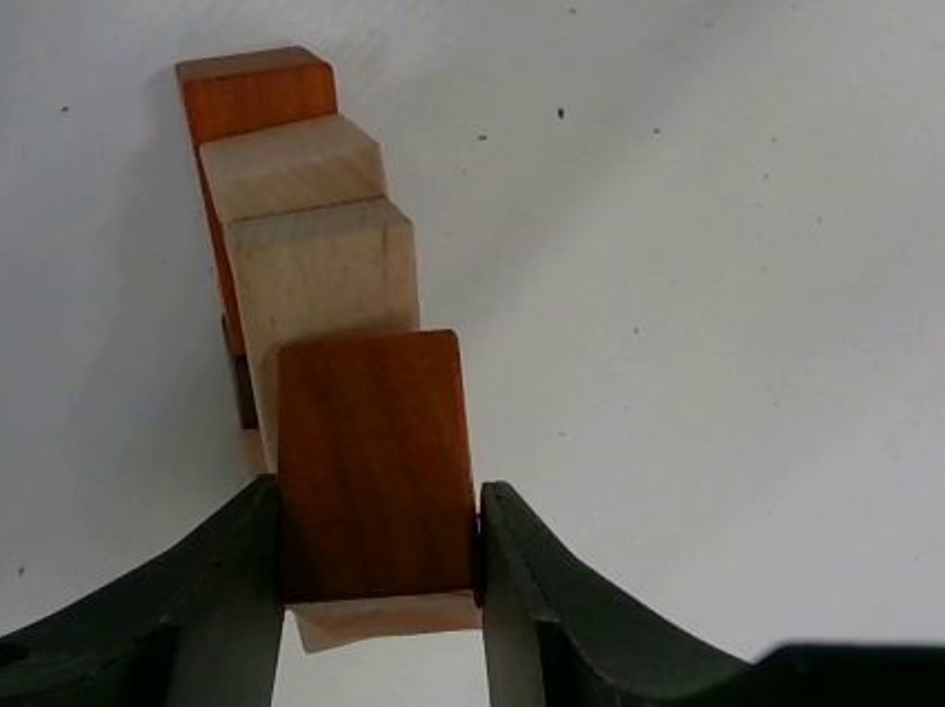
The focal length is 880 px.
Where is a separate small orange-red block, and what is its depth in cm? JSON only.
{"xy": [376, 459], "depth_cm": 13.3}
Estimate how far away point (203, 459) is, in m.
0.24
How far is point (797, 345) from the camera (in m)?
0.28
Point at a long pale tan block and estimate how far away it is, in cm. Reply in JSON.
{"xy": [312, 163], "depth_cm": 14.7}
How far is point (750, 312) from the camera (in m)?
0.27
